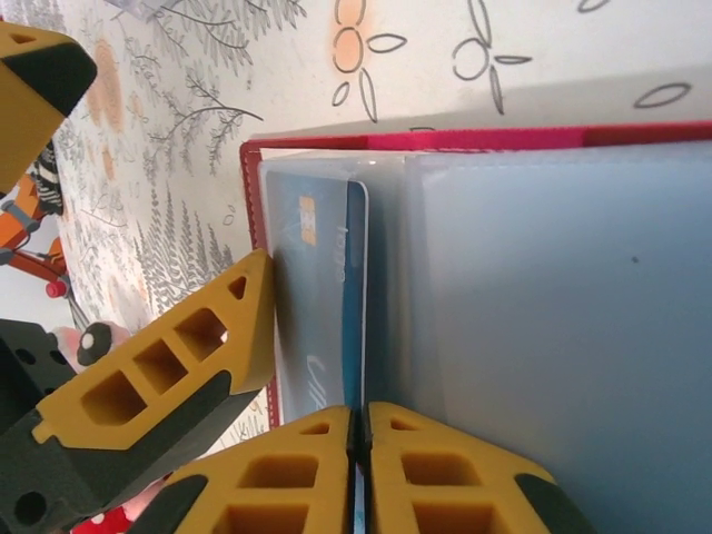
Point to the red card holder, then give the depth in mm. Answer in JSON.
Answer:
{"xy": [467, 138], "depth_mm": 73}

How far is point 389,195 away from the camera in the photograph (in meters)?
0.085

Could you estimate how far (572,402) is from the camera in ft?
0.204

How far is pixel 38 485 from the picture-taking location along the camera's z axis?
0.086 metres

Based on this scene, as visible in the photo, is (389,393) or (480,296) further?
(389,393)

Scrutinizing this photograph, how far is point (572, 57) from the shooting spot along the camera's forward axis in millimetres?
61

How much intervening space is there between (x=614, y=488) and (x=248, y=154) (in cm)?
11.9

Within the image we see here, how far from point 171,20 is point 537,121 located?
145 millimetres

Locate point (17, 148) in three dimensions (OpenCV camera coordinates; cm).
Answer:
(-11.8, -4.1, 15.1)

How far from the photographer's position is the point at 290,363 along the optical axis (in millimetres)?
127

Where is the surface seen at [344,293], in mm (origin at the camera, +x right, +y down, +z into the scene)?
(-3, 6, 94)

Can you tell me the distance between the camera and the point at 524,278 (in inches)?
2.52

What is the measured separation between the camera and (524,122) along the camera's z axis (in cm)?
6.8

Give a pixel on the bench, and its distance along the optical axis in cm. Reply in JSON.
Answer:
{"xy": [167, 111], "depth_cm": 17.8}

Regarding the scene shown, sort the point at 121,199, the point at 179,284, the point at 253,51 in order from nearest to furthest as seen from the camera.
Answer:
the point at 253,51 < the point at 179,284 < the point at 121,199

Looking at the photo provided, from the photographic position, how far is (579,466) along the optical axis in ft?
0.209

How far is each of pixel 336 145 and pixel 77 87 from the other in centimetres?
10.8

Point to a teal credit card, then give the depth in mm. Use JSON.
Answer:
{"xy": [323, 300], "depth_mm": 103}

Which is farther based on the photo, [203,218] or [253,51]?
[203,218]

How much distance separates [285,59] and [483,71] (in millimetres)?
59
